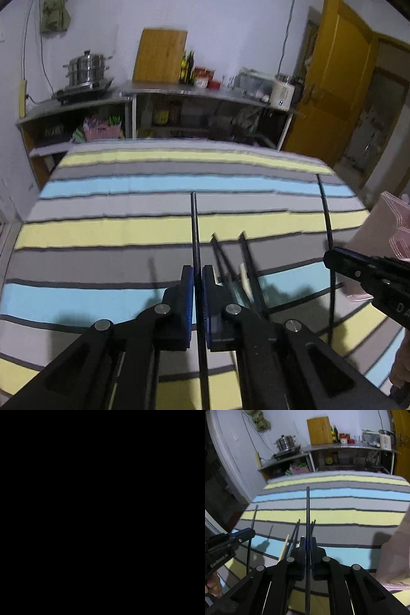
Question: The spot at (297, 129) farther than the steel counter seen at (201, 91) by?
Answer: 32.3cm

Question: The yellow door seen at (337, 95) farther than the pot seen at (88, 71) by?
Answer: 38.3cm

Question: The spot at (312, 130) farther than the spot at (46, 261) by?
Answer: 118.6cm

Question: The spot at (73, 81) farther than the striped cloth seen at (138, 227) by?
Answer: 51.5cm

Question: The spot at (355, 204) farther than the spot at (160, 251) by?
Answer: 19.0cm

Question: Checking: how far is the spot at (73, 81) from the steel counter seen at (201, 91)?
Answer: 77.8cm

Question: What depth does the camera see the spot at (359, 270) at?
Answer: 11.1cm

